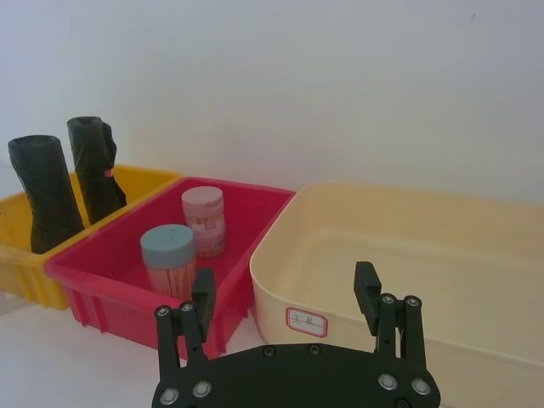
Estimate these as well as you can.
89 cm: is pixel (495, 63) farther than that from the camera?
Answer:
No.
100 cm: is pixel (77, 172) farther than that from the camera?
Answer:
No.
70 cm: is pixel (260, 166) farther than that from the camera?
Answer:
No.
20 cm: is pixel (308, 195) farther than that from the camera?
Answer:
Yes.
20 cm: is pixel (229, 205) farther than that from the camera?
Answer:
Yes.
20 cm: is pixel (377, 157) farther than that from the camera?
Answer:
Yes.
